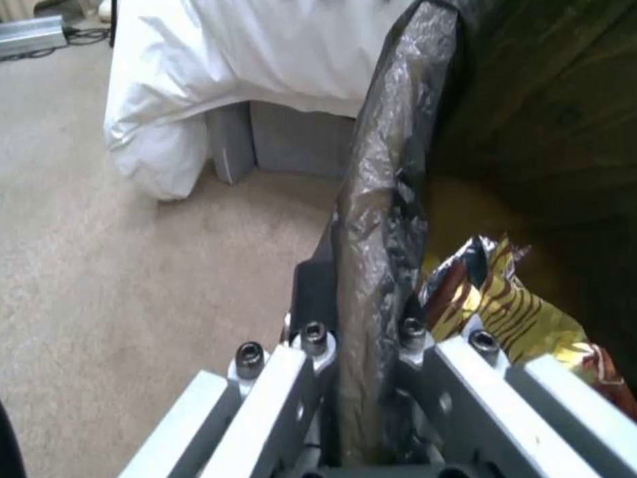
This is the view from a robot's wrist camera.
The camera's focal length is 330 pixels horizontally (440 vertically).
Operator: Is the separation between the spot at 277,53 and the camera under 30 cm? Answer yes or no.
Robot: No.
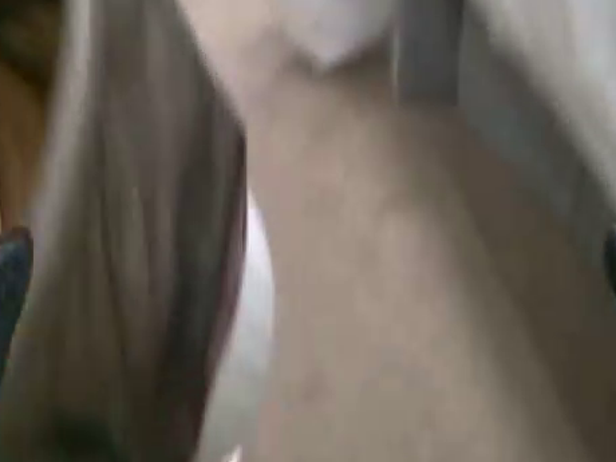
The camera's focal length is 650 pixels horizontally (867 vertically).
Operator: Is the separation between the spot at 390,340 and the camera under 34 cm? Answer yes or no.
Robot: No.
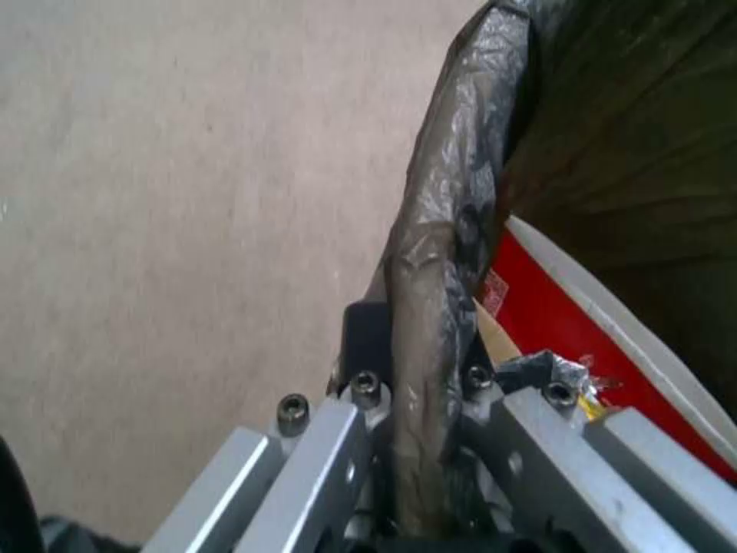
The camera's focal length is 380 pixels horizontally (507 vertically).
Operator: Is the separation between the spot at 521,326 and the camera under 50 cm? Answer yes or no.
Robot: Yes.
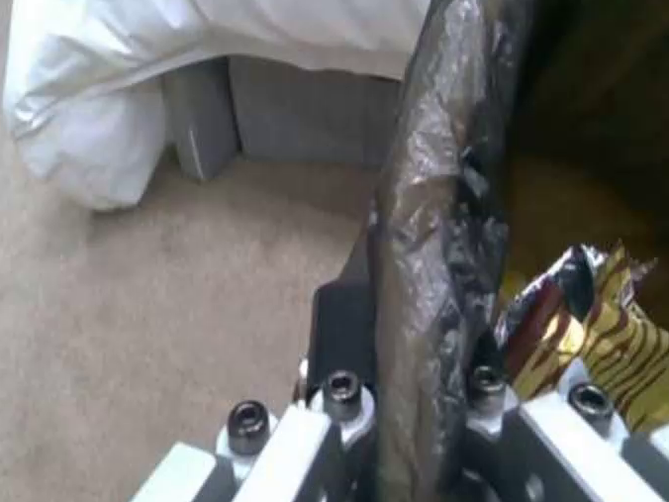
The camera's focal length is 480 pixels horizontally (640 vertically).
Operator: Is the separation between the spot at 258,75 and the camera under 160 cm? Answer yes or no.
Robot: Yes.
